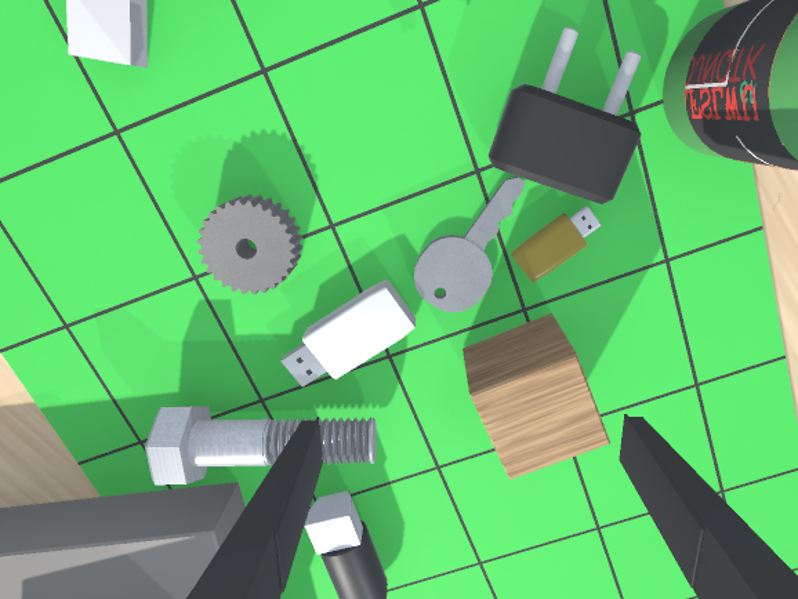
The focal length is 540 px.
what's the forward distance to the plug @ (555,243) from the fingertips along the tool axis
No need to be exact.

Approx. 6 centimeters.

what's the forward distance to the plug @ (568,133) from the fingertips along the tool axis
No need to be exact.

Approx. 4 centimeters.

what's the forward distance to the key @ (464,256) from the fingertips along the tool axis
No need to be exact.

Approx. 6 centimeters.

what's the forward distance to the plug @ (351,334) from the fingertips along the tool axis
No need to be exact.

Approx. 5 centimeters.

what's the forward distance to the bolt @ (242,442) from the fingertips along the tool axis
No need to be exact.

Approx. 4 centimeters.

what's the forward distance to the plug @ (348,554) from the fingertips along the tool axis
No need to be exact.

Approx. 5 centimeters.

